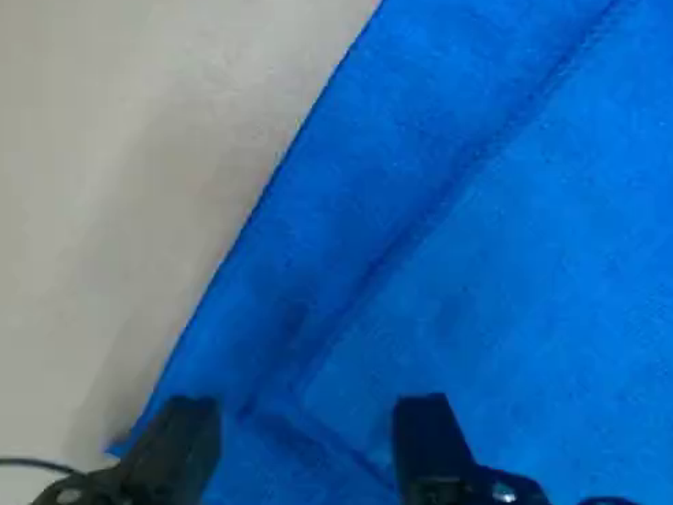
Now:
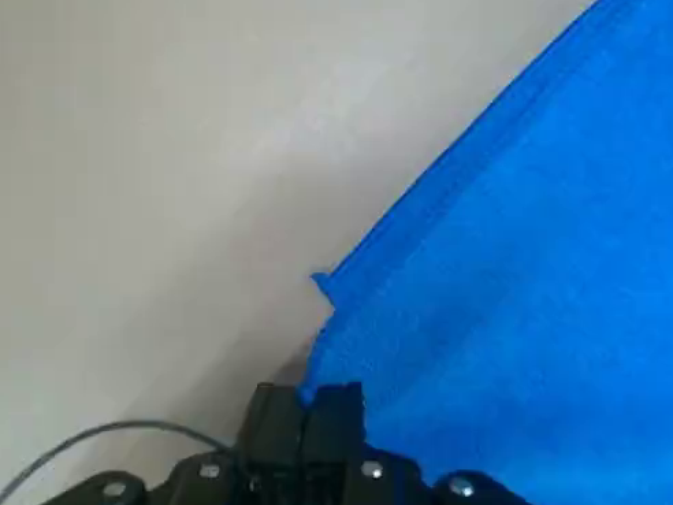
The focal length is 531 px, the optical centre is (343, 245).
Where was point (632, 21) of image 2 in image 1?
[403, 56]
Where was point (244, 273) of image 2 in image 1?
[20, 469]
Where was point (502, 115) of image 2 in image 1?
[278, 206]
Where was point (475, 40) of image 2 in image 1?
[221, 122]
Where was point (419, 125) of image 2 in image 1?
[182, 241]
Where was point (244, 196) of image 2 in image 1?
out of view
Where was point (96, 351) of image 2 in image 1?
out of view
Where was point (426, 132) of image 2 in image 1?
[193, 247]
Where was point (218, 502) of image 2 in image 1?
on the gripper
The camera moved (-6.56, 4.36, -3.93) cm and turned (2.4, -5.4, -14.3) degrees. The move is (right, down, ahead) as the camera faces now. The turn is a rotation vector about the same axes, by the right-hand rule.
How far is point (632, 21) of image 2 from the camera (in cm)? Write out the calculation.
In image 1: (403, 56)
Lens distortion: small
With the camera's turn undone = (403, 56) rotated by (-2.4, 5.4, 14.3) degrees = (495, 104)
Disparity in x = 495 - 632 = -137 px
Pixels from centre = 495 - 343 = 152 px
Depth = (focal length × move right - pixels from centre × move ahead) / disparity = (531 × (-6.56) - 152 × (-3.93)) / (-137) = (-3483.36 - (-597.36)) / (-137) = -2886 / (-137) = 21.1 cm
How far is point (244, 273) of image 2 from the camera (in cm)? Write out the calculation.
In image 1: (20, 469)
Lens distortion: small
With the camera's turn undone = (20, 469) rotated by (-2.4, 5.4, 14.3) degrees = (35, 404)
Disparity in x = 35 - 244 = -209 px
Pixels from centre = 35 - 343 = -308 px
Depth = (focal length × move right - pixels from centre × move ahead) / disparity = (531 × (-6.56) - (-308) × (-3.93)) / (-209) = (-3483.36 - 1210.44) / (-209) = -4693.8 / (-209) = 22.5 cm
